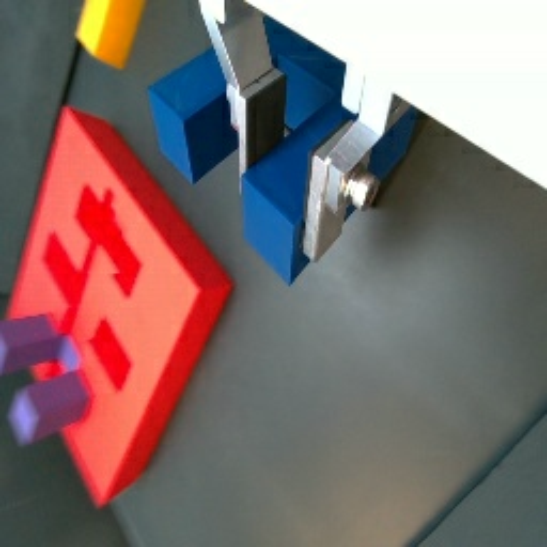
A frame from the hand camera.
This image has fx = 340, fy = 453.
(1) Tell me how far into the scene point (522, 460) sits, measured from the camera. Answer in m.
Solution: 0.21
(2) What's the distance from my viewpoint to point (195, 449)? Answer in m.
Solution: 0.36
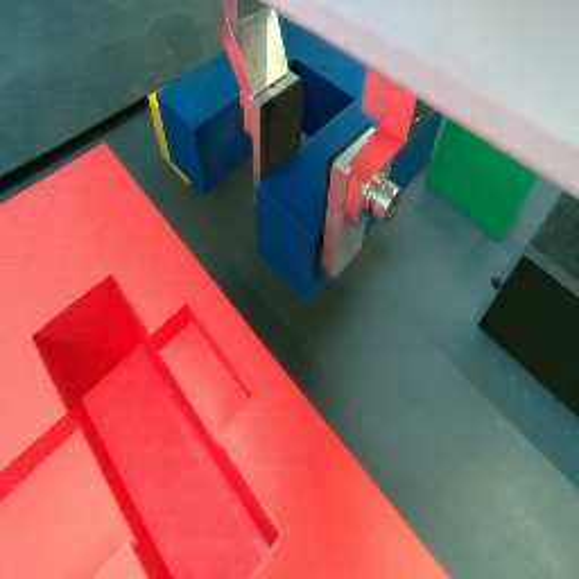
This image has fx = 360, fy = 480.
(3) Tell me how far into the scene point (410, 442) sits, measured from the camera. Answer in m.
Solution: 0.18
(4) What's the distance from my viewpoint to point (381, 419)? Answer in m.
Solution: 0.18
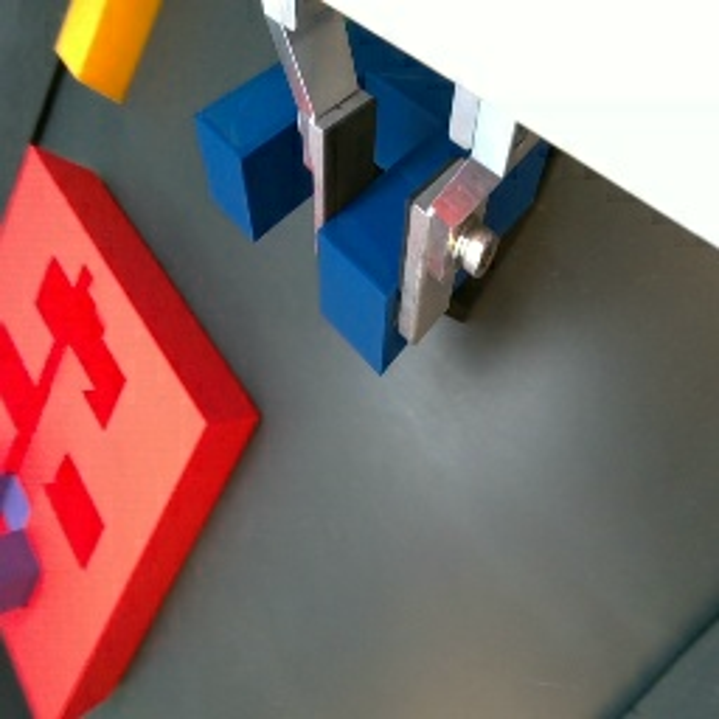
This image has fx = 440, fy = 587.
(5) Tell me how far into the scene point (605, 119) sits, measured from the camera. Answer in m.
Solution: 0.06
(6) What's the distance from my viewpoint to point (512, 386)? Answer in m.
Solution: 0.23
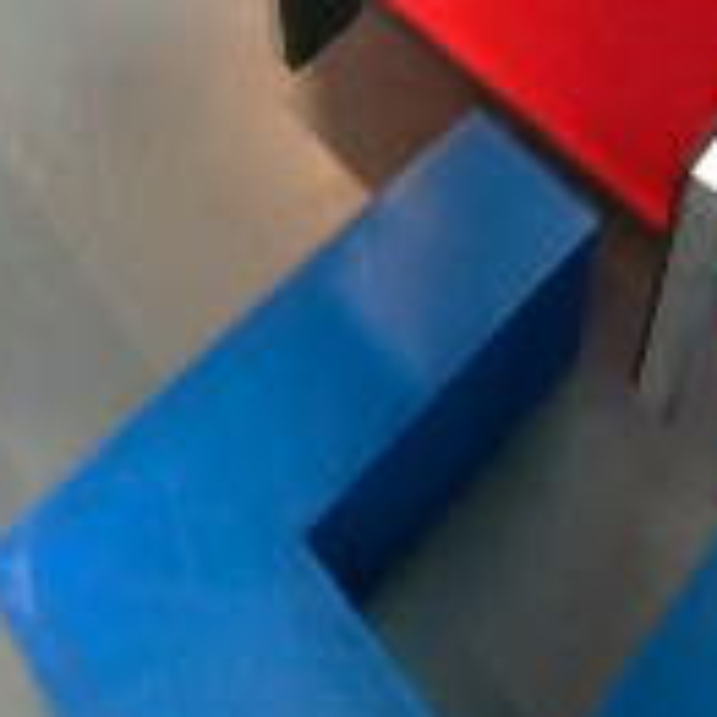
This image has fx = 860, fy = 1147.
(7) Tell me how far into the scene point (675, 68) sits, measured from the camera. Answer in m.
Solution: 0.15
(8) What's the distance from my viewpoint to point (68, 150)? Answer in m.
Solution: 0.20
